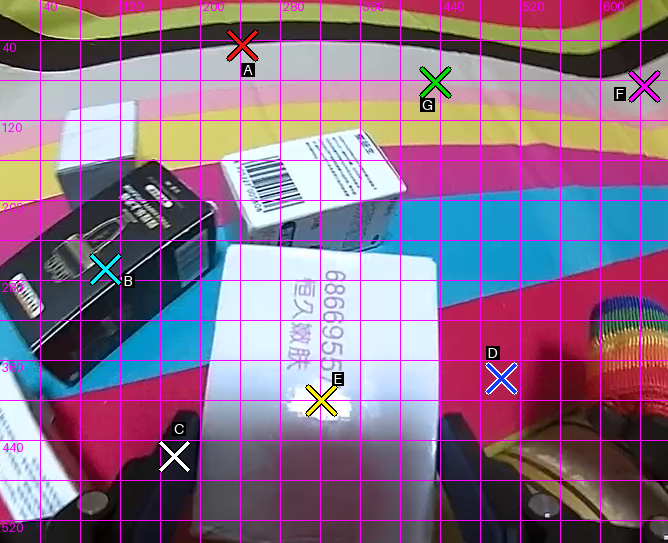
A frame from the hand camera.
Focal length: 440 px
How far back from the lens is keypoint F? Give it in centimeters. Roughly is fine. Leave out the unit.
41
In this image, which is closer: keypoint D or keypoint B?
keypoint B
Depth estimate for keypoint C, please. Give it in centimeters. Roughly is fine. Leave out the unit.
9
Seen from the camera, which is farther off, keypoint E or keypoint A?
keypoint A
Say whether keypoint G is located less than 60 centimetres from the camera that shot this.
Yes
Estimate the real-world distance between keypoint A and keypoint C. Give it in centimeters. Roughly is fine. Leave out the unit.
29
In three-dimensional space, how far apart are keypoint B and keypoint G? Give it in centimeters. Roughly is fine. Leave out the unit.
28
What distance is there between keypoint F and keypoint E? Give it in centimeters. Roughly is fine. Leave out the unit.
57
